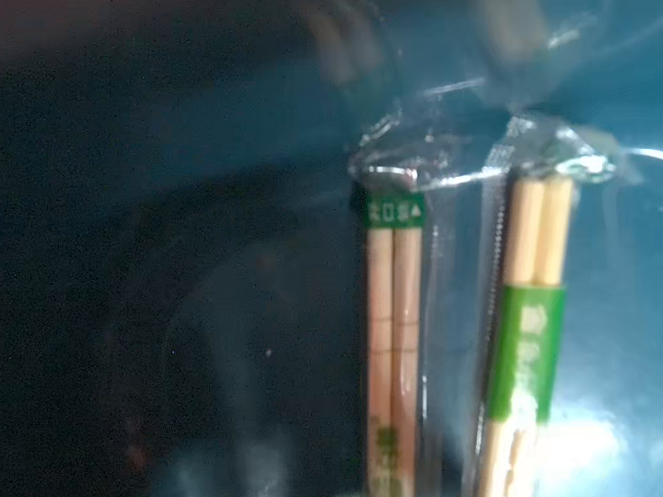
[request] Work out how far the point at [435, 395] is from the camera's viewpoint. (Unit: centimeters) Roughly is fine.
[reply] 8 centimeters
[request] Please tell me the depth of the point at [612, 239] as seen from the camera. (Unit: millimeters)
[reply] 80 millimeters
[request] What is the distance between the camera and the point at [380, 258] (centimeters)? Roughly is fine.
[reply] 8 centimeters
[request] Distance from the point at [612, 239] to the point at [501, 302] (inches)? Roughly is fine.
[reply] 1 inch
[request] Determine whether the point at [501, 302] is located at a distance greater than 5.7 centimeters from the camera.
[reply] Yes
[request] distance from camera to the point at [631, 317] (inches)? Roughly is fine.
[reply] 3 inches
